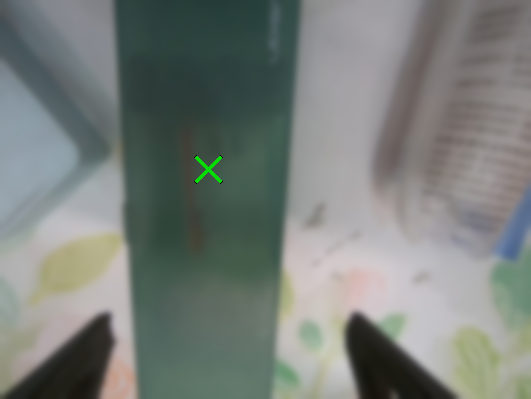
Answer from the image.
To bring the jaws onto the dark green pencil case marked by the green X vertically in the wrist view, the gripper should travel 4.9 cm up.
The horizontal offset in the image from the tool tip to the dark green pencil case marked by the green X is 1.0 cm left.
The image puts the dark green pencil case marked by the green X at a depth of 10.3 cm.
